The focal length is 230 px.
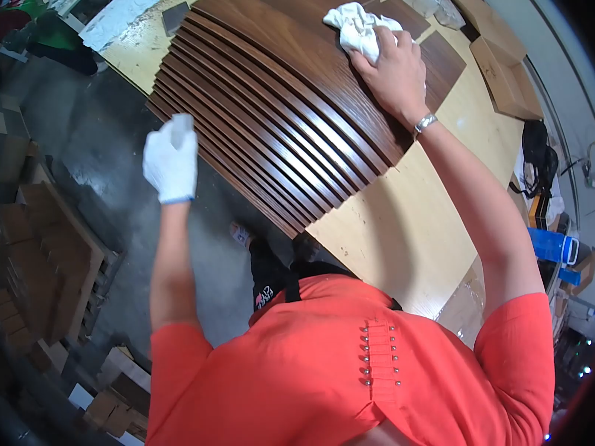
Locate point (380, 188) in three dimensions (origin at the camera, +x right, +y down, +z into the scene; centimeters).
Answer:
(17.2, -7.0, 44.6)

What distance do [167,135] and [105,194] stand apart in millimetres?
1351

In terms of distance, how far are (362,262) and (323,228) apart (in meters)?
0.112

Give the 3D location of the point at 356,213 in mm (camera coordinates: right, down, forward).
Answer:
(118, -19, 446)

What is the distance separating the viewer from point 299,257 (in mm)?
1303

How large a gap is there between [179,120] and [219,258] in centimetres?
106.2

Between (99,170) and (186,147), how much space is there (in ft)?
4.820

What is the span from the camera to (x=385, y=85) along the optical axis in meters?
0.232

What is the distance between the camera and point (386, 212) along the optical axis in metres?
0.454

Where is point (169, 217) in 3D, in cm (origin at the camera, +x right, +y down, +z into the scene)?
(-19.5, -0.8, 31.1)

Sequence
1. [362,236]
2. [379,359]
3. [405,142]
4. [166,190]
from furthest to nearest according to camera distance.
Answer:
[362,236]
[166,190]
[405,142]
[379,359]

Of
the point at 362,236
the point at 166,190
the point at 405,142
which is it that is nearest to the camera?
the point at 405,142

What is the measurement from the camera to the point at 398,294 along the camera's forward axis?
477mm

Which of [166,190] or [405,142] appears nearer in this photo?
[405,142]

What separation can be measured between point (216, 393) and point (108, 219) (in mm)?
1537

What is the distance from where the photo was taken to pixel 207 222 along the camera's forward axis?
1.222 metres

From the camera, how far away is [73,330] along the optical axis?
3.207ft

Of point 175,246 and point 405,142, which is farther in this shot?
point 175,246

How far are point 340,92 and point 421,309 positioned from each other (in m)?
0.522

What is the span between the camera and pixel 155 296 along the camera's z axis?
0.282 metres

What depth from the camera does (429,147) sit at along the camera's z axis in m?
0.237

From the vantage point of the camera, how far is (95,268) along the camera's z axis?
3.396ft
